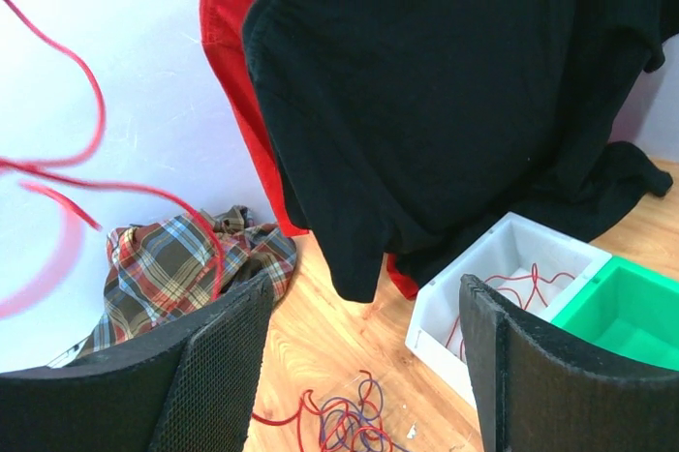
Forward distance along the tool axis, fingertips to the green plastic bin at column 636, row 314?
(A) 10.9 cm
(B) 6.6 cm
(A) 10.9 cm

The gripper needs to line up with the green plastic bin at column 636, row 314; what side-to-side move does that take?
(A) right: 24.1 cm
(B) left: 24.1 cm
(A) right: 24.1 cm

quick check: the white bin at column 516, row 244 left or right of the tool tip
(A) left
(B) right
(B) right

Is the black garment at column 440, row 104 leftward or rightward of the gripper?
(A) right
(B) left
(A) right

